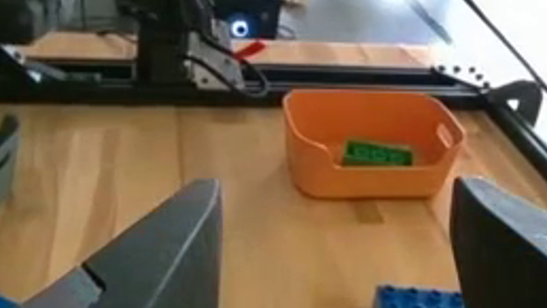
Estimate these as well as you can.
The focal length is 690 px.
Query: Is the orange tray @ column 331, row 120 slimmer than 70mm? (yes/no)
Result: no
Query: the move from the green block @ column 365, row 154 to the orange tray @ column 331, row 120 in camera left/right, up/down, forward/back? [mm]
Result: 29mm left, 30mm up, 24mm forward
